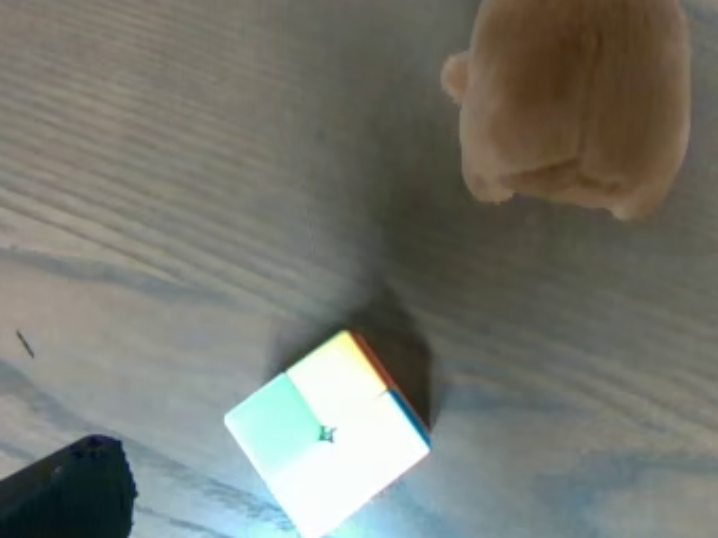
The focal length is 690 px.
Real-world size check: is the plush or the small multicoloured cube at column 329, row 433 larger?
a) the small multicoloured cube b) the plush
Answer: b
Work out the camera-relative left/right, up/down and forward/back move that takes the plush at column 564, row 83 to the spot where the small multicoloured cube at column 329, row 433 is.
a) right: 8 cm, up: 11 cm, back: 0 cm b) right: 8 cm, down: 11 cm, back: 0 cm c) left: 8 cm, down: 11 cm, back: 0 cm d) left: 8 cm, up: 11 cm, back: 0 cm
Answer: c
